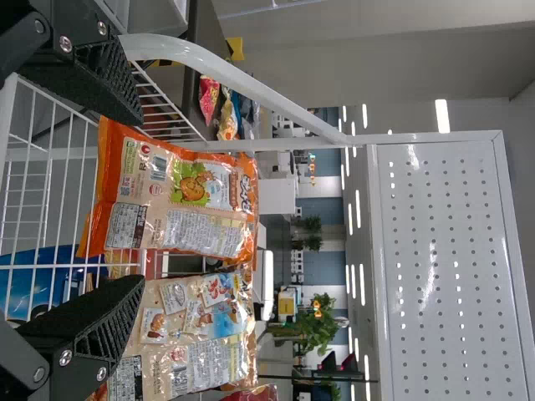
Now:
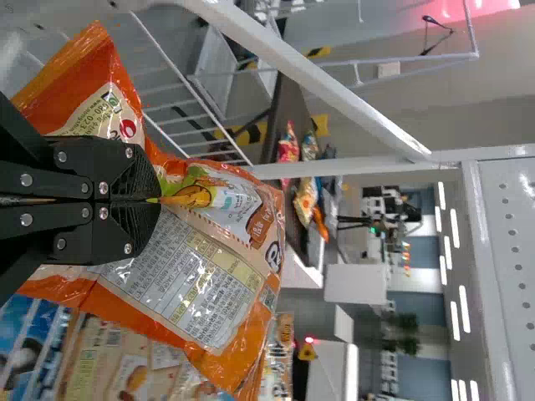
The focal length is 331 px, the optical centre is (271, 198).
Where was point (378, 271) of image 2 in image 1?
[289, 184]
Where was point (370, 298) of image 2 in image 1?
[283, 209]
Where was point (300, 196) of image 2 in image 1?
[223, 129]
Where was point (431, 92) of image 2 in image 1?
[341, 20]
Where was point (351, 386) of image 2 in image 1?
[268, 284]
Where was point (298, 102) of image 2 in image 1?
[213, 27]
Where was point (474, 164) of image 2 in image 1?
[374, 146]
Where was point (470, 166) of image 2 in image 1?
[372, 148]
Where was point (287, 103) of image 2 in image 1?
[203, 30]
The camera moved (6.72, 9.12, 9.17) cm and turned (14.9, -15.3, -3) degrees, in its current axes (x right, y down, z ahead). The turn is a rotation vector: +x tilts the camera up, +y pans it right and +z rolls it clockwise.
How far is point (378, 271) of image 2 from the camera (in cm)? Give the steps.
In image 1: (289, 184)
Lens distortion: small
With the camera's turn undone = (289, 184) rotated by (-14.9, 15.3, 3) degrees = (382, 277)
Disparity in y = 277 - 271 = 6 px, too small to triangulate
Depth ≈ 488.3 cm
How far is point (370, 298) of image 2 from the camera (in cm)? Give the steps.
In image 1: (283, 209)
Lens distortion: small
With the camera's turn undone = (283, 209) rotated by (-14.9, 15.3, 3) degrees = (375, 304)
Disparity in y = 304 - 298 = 6 px, too small to triangulate
Depth ≈ 472.2 cm
